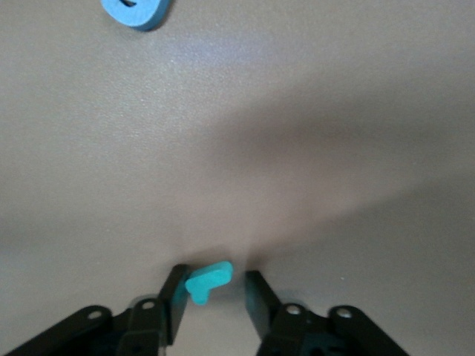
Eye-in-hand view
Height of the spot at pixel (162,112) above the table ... 0 mm
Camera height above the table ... 135 mm
